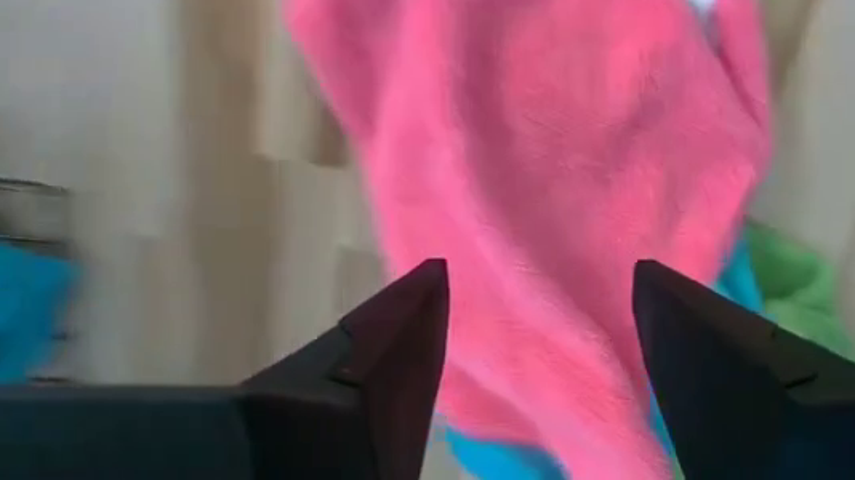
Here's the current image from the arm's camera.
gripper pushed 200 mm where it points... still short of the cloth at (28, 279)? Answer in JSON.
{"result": false}

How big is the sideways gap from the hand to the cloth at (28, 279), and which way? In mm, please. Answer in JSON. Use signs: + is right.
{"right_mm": -231}

